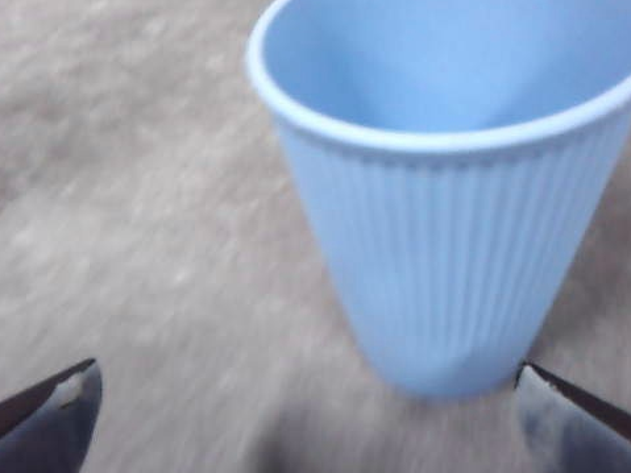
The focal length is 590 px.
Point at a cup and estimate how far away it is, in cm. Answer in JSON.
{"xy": [459, 170], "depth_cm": 10.2}
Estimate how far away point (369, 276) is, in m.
0.141
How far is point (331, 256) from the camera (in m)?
0.152
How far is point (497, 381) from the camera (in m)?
0.180
